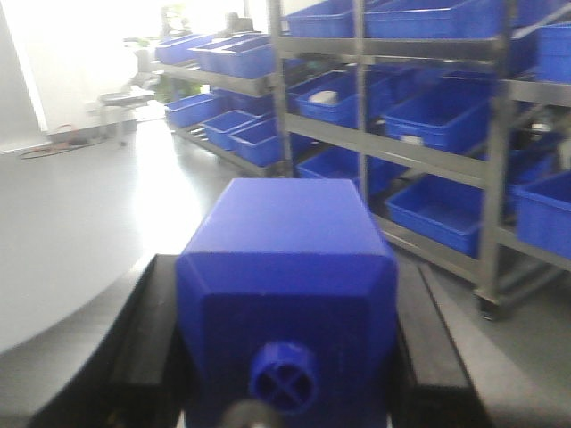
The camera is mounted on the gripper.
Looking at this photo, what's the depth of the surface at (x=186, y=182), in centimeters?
307.9 cm
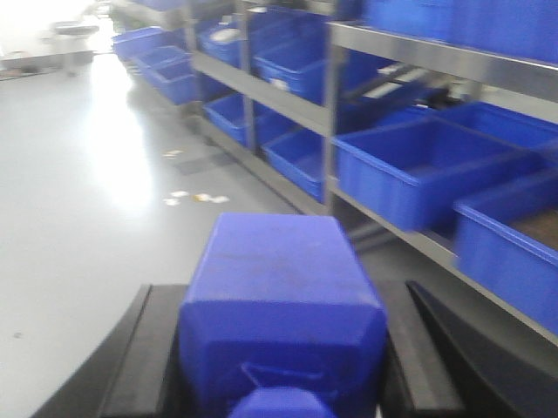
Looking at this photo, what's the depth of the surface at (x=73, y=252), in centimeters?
175.5 cm
